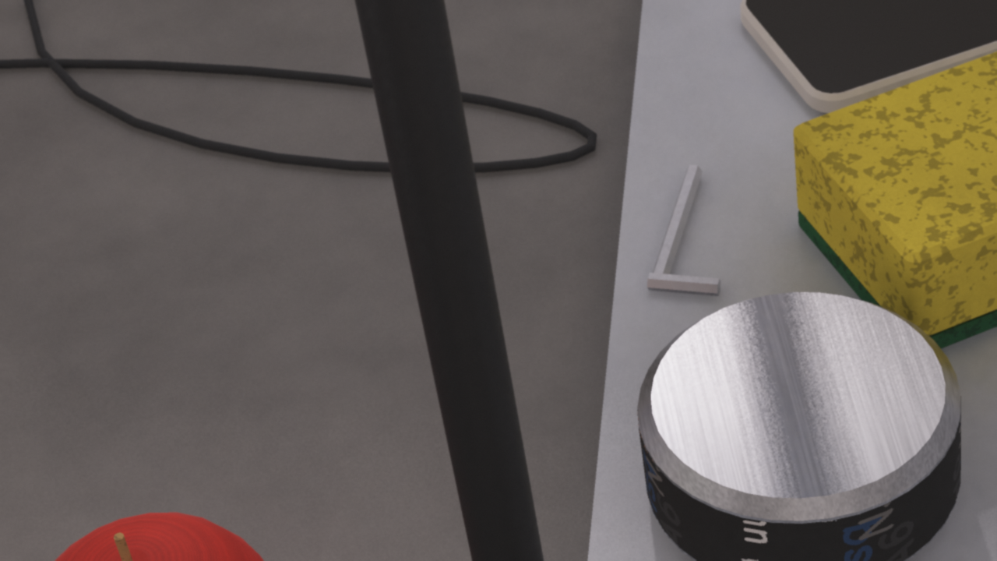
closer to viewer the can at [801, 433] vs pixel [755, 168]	The can at [801, 433].
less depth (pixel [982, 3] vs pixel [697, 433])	Pixel [697, 433].
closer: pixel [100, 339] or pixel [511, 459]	Pixel [511, 459].
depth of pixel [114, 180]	785 millimetres.
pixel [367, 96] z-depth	802 millimetres.
